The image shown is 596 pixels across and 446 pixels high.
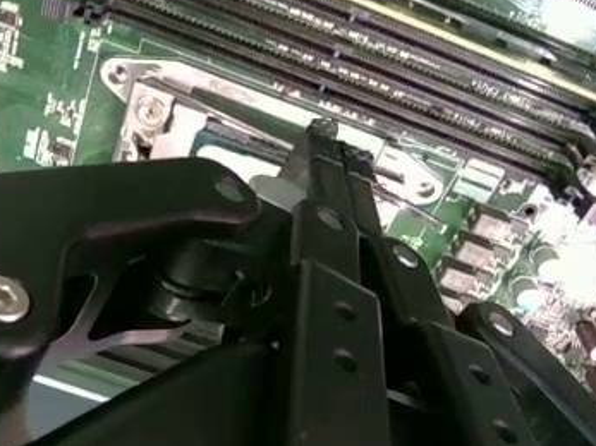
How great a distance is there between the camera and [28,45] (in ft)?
0.606

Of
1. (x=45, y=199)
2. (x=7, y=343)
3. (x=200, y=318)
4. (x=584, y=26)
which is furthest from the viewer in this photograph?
(x=584, y=26)

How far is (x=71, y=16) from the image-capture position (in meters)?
0.162

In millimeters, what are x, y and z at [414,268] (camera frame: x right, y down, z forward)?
(21, 8, 123)

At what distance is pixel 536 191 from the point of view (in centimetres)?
20.1

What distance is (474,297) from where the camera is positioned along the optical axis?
8.70 inches

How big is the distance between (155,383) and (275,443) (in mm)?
16

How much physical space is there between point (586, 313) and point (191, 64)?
14.8 cm

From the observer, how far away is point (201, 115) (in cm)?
18.6

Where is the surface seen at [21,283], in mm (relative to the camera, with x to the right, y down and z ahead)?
(-30, 7, 73)

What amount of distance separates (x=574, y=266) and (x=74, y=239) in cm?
17.3

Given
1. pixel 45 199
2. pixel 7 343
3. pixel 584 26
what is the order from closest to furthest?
pixel 7 343 → pixel 45 199 → pixel 584 26

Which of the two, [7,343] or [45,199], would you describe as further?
[45,199]

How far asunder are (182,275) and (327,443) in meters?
0.045

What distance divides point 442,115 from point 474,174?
0.84 inches

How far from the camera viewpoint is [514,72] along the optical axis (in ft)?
0.594

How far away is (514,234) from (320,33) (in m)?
0.086

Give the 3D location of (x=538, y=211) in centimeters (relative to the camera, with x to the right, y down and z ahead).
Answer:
(7.1, -0.3, 20.5)

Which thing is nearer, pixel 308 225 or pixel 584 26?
pixel 308 225

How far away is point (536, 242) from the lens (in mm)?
210

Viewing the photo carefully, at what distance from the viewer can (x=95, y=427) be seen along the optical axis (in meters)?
0.067

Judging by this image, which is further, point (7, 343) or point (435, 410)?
point (435, 410)

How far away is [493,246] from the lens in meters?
0.210
